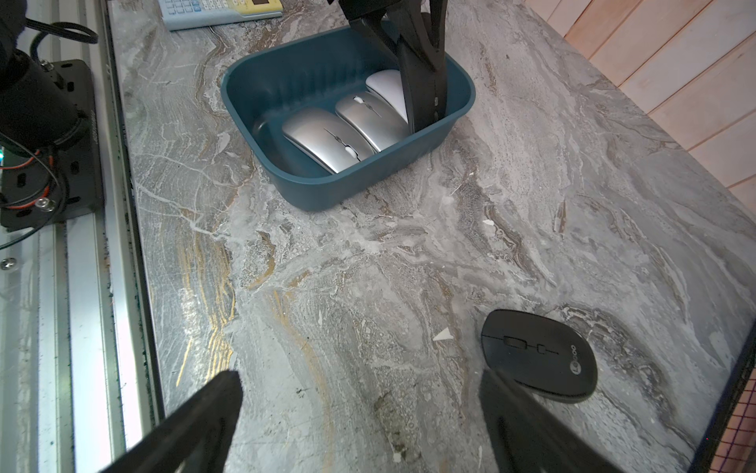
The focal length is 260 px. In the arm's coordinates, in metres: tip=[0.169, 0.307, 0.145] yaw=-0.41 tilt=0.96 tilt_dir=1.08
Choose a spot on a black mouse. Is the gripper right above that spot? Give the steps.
Black mouse: at (534, 349)
Where the gripper would land: (344, 385)
Error right in the picture ≈ 0.153 m
Error up in the picture ≈ 0.025 m
Picture right, in the arm's axes = (cos(yaw), sin(yaw)) = (cos(-0.41), sin(-0.41)) = (0.917, -0.399)
Picture up, in the arm's axes = (-sin(yaw), cos(yaw)) = (0.399, 0.917)
Move = error right × picture right + error up × picture up = 0.153 × (0.917, -0.399) + 0.025 × (0.399, 0.917) = (0.150, -0.038) m
New position = tip + move = (0.169, 0.307) + (0.150, -0.038) = (0.319, 0.269) m
Distance to move = √(0.150² + (-0.038)²) = 0.155 m
Lined up (within 0.02 m)? 0.155 ≥ 0.02, so no
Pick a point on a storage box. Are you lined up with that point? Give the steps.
Storage box: at (305, 73)
Where the gripper would land: (344, 385)
Error right in the picture ≈ -0.060 m
Error up in the picture ≈ 0.297 m
Picture right, in the arm's axes = (cos(yaw), sin(yaw)) = (cos(-0.41), sin(-0.41)) = (0.917, -0.399)
Picture up, in the arm's axes = (-sin(yaw), cos(yaw)) = (0.399, 0.917)
Move = error right × picture right + error up × picture up = -0.060 × (0.917, -0.399) + 0.297 × (0.399, 0.917) = (0.063, 0.296) m
New position = tip + move = (0.169, 0.307) + (0.063, 0.296) = (0.232, 0.603) m
Distance to move = √(0.063² + 0.296²) = 0.303 m
Lined up (within 0.02 m)? 0.303 ≥ 0.02, so no
